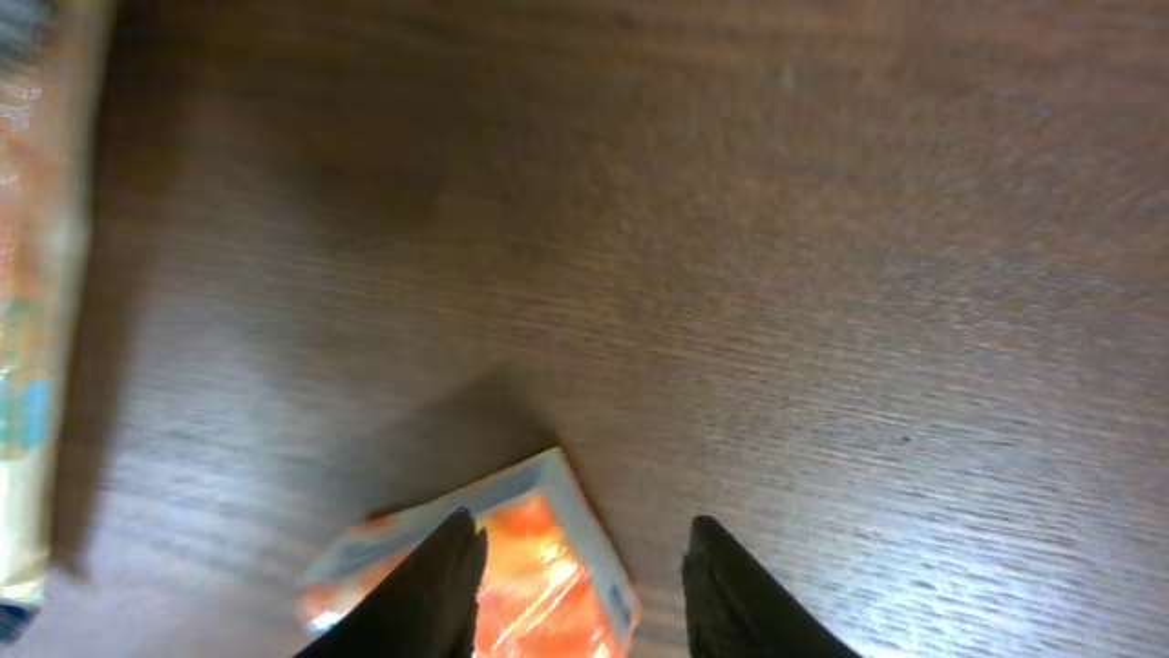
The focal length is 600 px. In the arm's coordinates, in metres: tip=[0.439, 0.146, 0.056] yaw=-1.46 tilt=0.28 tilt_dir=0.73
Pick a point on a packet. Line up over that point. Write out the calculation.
Packet: pixel (558, 600)
Where the gripper would land: (620, 414)
Error right in the picture ≈ -0.011 m
Error up in the picture ≈ -0.036 m
Picture right, in the arm's axes = (cos(yaw), sin(yaw)) = (cos(-1.46), sin(-1.46)) = (0.111, -0.994)
Picture up, in the arm's axes = (-sin(yaw), cos(yaw)) = (0.994, 0.111)
Move = error right × picture right + error up × picture up = -0.011 × (0.111, -0.994) + (-0.036) × (0.994, 0.111) = (-0.037, 0.007) m
New position = tip + move = (0.439, 0.146) + (-0.037, 0.007) = (0.402, 0.153) m
Distance to move = √((-0.037)² + 0.007²) = 0.038 m
Lined up to begin with (within 0.02 m)? 0.038 ≥ 0.02, so no
